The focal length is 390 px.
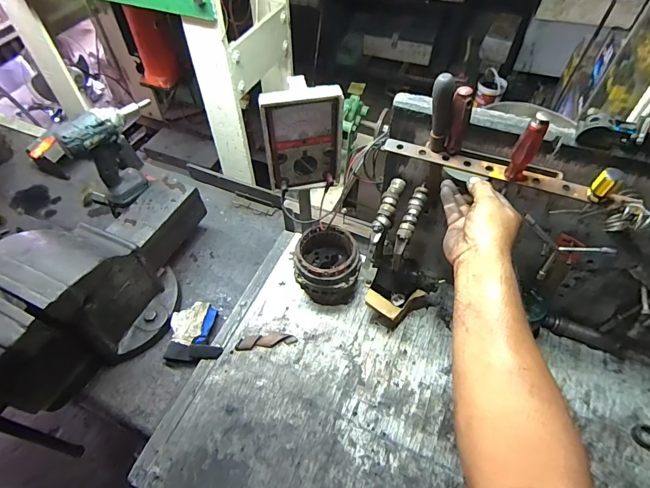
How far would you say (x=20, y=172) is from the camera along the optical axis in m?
1.127

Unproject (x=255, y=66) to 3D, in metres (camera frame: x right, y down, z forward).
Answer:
(-0.182, -0.462, 0.995)

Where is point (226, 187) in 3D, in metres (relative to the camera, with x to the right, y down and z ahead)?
(-0.271, -0.154, 1.039)

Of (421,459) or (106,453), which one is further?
(106,453)

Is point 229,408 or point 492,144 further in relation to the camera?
point 229,408

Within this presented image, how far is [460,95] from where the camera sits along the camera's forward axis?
49.4cm

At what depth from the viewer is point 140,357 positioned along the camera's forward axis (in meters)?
0.765

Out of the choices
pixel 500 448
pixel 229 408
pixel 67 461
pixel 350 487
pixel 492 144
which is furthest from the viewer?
pixel 67 461

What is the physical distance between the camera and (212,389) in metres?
0.704

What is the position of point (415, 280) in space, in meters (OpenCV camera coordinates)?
(0.166, 0.067, 0.721)

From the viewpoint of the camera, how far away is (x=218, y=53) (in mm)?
885

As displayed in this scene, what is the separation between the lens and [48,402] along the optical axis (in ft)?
2.140

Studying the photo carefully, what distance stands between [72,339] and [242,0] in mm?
1058

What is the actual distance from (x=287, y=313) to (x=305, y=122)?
391 millimetres

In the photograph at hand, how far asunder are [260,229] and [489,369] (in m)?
0.692

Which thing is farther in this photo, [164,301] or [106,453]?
[106,453]

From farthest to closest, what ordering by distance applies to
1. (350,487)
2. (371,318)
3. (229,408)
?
1. (371,318)
2. (229,408)
3. (350,487)

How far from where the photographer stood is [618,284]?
2.128 ft

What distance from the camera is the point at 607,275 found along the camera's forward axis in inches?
25.41

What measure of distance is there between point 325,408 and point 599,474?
0.438 metres

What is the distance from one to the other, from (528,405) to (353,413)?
0.376m

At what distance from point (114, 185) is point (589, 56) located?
155.1 cm

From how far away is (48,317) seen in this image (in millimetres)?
536
